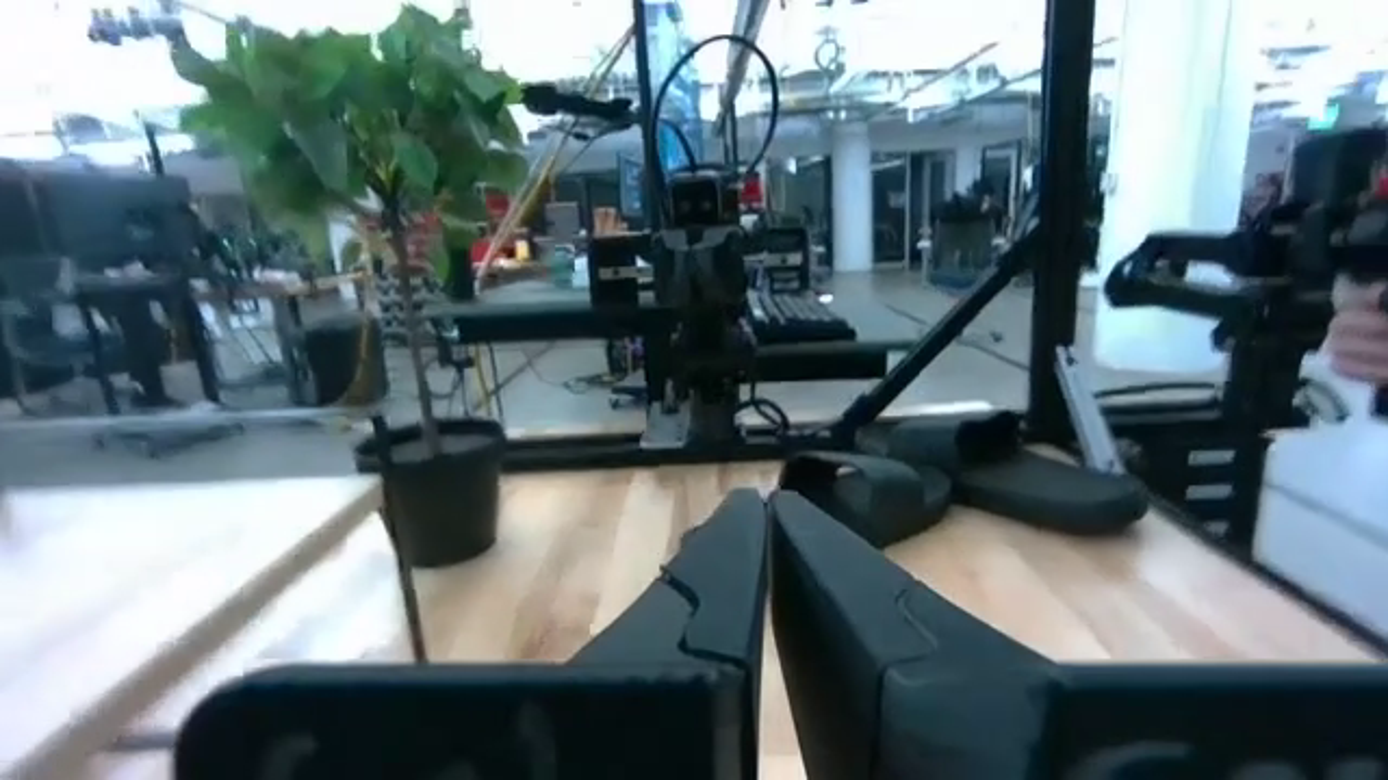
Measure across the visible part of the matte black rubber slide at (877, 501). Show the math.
Actual span: about 13.4 cm
Edges: (779, 479), (942, 517)
Span in the image = sqrt((942 - 779)^2 + (517 - 479)^2) = 167 px
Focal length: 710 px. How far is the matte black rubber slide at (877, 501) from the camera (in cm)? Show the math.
Distance from the camera = focal length * actual span / span in the image = 710 * 13.4 / 167 = 57.0 cm
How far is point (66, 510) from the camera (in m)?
0.313
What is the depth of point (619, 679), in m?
0.035
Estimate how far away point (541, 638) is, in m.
0.468
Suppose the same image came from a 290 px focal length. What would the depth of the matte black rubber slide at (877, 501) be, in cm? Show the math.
Distance from the camera = focal length * actual span / span in the image = 290 * 13.4 / 167 = 23.3 cm
